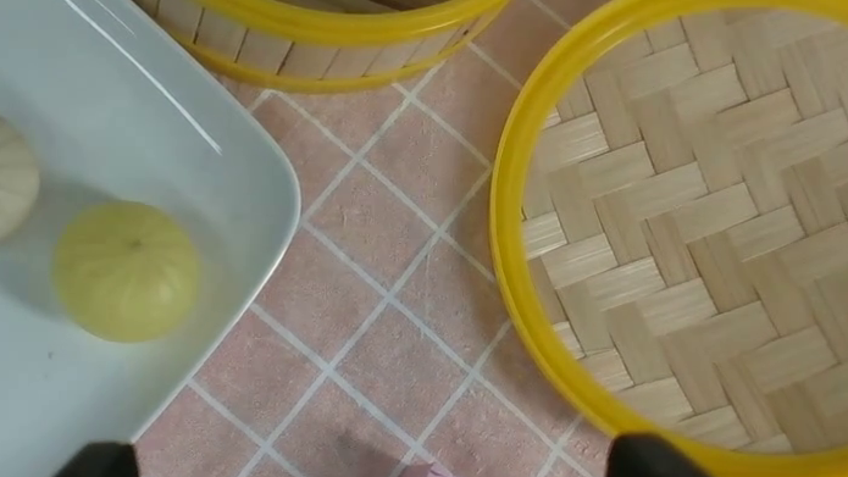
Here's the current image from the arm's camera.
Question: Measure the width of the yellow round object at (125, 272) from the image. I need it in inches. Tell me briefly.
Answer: 2.1 in, roughly.

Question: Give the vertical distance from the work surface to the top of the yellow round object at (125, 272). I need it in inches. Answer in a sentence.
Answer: Its top is 1.8 in up.

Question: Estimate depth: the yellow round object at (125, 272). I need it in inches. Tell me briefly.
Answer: Roughly 15.8 in.

